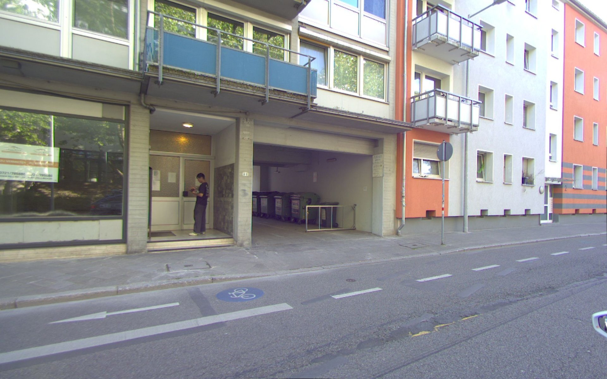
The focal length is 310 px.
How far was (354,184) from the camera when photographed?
12591 millimetres

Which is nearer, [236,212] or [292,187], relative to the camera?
[236,212]

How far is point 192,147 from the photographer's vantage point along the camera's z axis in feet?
33.2

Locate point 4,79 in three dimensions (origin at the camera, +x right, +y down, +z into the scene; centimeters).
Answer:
(-580, -209, 600)

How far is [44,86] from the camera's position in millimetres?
6356

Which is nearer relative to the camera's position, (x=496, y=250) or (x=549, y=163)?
(x=496, y=250)

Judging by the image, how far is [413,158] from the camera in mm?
12261

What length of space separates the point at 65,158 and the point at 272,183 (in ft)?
36.2

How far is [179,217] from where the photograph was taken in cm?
993

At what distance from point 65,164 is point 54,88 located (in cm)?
1406

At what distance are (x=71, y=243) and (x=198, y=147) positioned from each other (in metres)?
4.57

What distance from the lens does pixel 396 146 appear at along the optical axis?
11242 millimetres

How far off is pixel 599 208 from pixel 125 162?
2732cm

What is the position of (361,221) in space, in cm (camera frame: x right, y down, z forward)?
(217, 111, 1218)

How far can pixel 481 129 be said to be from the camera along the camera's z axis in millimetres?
13793

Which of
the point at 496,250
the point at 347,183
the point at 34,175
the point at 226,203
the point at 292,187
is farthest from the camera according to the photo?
the point at 292,187

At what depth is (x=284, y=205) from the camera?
15492mm

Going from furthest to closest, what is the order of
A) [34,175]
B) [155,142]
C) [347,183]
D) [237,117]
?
[347,183] → [155,142] → [237,117] → [34,175]

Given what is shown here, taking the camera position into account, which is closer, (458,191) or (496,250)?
(496,250)

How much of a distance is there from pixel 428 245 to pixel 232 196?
235 inches

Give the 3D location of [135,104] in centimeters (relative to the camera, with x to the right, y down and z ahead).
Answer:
(-389, -191, 709)

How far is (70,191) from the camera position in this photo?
17.8 meters

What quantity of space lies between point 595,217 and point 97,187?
105 ft
